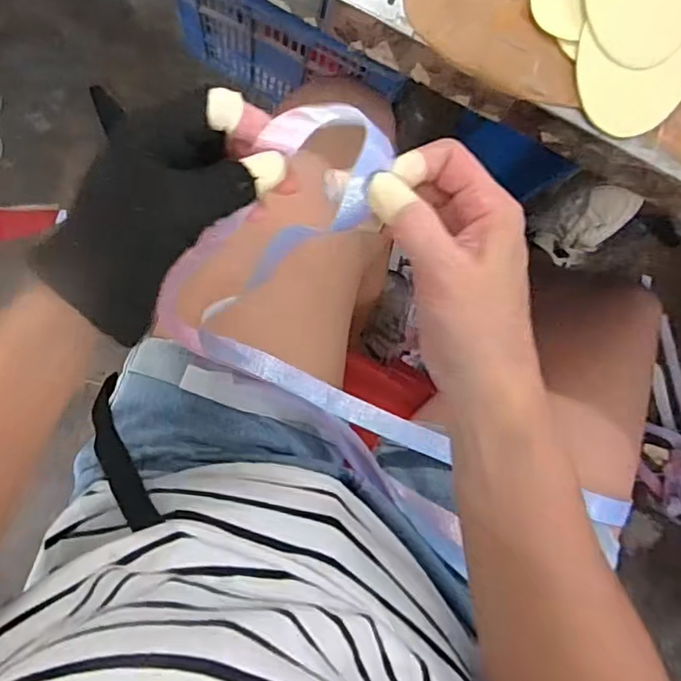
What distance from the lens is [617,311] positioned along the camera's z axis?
57.0 centimetres

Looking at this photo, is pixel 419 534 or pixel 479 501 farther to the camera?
pixel 419 534

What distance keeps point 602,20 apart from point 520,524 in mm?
281

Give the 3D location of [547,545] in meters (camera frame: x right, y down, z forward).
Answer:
(0.088, 0.087, 0.304)

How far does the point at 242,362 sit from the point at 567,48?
0.283m

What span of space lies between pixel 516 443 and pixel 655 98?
0.218m

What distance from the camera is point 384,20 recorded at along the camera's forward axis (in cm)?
34.2

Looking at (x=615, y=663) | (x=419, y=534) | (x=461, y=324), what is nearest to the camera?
(x=461, y=324)

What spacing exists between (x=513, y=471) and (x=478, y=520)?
0.037 metres

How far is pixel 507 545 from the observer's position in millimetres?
314

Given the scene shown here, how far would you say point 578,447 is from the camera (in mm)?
526

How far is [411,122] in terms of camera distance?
1061 mm

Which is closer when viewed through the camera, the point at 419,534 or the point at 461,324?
the point at 461,324

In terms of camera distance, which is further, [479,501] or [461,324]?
[479,501]

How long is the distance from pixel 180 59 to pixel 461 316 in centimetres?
99.8

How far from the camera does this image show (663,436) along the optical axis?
3.746 ft

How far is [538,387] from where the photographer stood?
11.67 inches

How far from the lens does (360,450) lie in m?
0.451

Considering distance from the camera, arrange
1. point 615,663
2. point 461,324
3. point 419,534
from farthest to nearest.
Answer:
point 419,534 → point 615,663 → point 461,324

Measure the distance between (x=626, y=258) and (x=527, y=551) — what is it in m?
0.957

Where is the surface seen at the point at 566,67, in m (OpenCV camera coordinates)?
(0.130, -0.162, 0.351)

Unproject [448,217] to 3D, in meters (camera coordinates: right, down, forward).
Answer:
(0.051, -0.063, 0.297)

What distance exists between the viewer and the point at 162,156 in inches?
9.63
